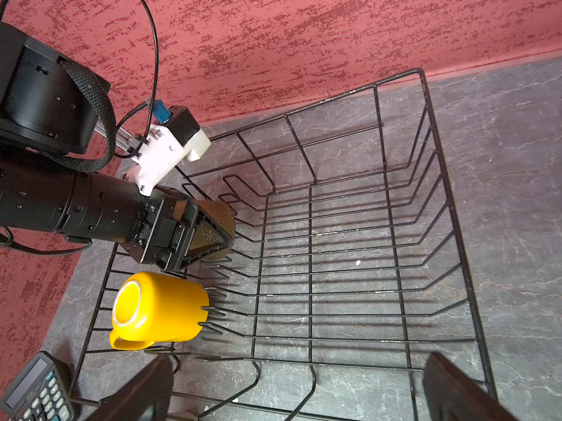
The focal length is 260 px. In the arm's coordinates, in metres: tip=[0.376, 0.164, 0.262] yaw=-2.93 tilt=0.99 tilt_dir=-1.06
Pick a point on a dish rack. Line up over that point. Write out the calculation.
Dish rack: at (341, 290)
Going straight down, the gripper lands at: (383, 365)
Offset right in the picture: about -0.043 m
Offset up in the picture: about 0.084 m
Picture right, in the arm's axes = (cos(yaw), sin(yaw)) = (cos(-2.93), sin(-2.93)) = (-0.978, -0.210)
Picture up, in the arm's axes = (-sin(yaw), cos(yaw)) = (0.210, -0.978)
Move = offset right * picture right + offset up * picture up = -0.043 * (-0.978, -0.210) + 0.084 * (0.210, -0.978) = (0.060, -0.073) m
Target = tip + move = (0.376, 0.164) + (0.060, -0.073) = (0.436, 0.091) m
Distance to move = sqrt(0.060^2 + (-0.073)^2) = 0.094 m
Lined up before moving (within 0.02 m)? 0.094 >= 0.02, so no
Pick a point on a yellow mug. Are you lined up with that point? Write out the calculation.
Yellow mug: at (159, 303)
Going straight down, the gripper lands at: (383, 365)
Offset right in the picture: about -0.240 m
Offset up in the picture: about 0.062 m
Picture right, in the arm's axes = (cos(yaw), sin(yaw)) = (cos(-2.93), sin(-2.93)) = (-0.978, -0.210)
Picture up, in the arm's axes = (-sin(yaw), cos(yaw)) = (0.210, -0.978)
Move = offset right * picture right + offset up * picture up = -0.240 * (-0.978, -0.210) + 0.062 * (0.210, -0.978) = (0.248, -0.010) m
Target = tip + move = (0.376, 0.164) + (0.248, -0.010) = (0.624, 0.154) m
Distance to move = sqrt(0.248^2 + (-0.010)^2) = 0.248 m
Lined up (within 0.02 m)? 0.248 >= 0.02, so no
